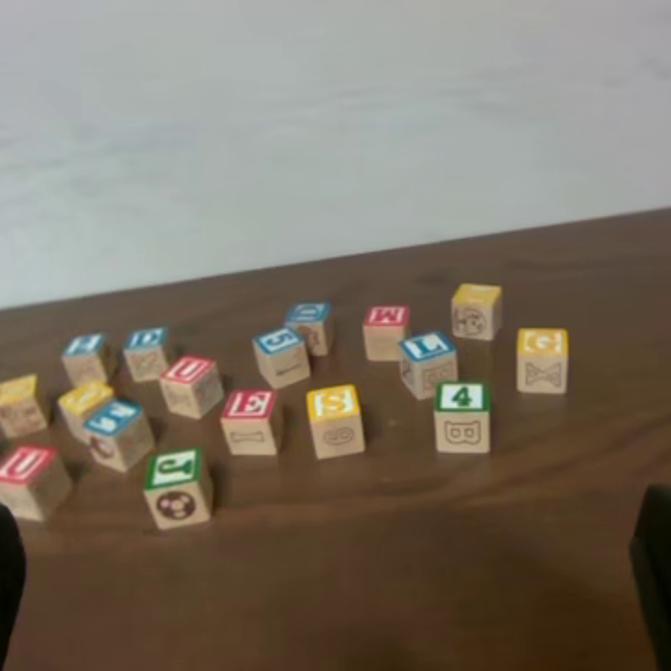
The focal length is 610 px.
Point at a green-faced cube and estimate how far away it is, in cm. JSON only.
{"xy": [178, 487], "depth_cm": 32.5}
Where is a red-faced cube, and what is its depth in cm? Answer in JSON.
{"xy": [28, 481], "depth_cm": 34.5}
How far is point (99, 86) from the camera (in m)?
0.538
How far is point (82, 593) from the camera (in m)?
0.308
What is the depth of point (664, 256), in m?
0.517
